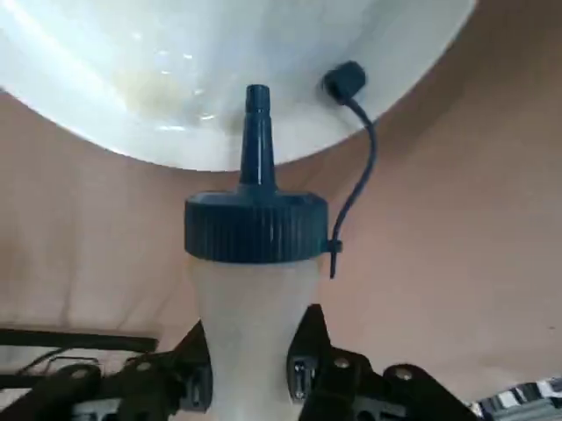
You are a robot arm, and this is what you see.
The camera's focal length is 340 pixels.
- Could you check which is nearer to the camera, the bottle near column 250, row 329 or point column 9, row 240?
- The bottle near column 250, row 329.
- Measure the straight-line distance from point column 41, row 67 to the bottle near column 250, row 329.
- 12.4 centimetres.
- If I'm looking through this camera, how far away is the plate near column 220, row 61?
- 14.1 centimetres.
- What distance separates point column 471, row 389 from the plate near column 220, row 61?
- 78.8 centimetres.
